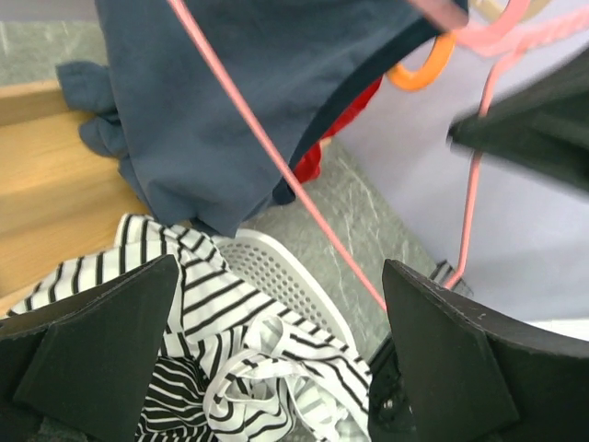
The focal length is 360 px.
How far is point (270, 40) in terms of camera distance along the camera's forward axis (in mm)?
281

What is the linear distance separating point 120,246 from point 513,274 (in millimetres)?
709

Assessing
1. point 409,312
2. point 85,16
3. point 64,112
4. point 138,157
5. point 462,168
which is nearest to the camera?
point 409,312

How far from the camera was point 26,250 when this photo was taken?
380mm

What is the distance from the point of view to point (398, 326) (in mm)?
126

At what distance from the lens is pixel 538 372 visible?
54mm

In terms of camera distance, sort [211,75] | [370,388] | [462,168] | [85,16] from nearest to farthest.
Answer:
[211,75] < [370,388] < [85,16] < [462,168]

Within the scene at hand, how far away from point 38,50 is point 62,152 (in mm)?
183

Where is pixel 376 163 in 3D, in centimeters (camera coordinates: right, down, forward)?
(18.3, -13.1, 78.9)

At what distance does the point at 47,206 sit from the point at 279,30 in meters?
0.332

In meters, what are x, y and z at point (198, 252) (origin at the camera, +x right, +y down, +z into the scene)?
(-0.098, 0.030, 0.374)

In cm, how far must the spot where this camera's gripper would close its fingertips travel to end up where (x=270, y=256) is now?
31.2

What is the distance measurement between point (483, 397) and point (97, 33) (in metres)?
0.709

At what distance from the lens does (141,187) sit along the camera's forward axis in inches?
14.82

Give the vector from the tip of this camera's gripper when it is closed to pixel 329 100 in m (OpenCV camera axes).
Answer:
(0.033, -0.109, 0.120)

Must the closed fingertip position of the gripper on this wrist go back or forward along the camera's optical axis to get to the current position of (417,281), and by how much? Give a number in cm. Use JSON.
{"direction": "back", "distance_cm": 3.7}

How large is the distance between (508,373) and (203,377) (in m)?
0.305

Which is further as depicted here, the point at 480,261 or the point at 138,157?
the point at 480,261

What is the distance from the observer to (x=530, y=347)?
0.060 metres

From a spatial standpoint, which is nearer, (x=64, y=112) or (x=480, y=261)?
(x=64, y=112)

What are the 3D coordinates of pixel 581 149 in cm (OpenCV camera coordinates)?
(14.2, -3.6, 17.6)

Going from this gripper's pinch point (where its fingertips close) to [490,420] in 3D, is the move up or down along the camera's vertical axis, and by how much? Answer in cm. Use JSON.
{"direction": "down", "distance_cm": 2.0}

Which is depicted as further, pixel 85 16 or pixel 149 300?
pixel 85 16

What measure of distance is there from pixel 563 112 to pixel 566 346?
6.03 inches

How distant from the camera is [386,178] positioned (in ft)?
2.596

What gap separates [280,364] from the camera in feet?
0.957

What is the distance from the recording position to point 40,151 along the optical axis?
43.6cm
